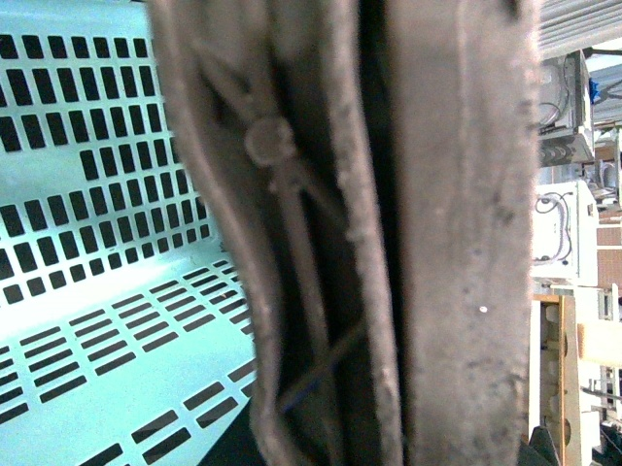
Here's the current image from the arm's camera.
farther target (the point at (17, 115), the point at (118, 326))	point at (118, 326)
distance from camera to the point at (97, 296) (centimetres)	28.6
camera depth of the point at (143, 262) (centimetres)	30.5
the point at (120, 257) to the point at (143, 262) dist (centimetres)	1.8
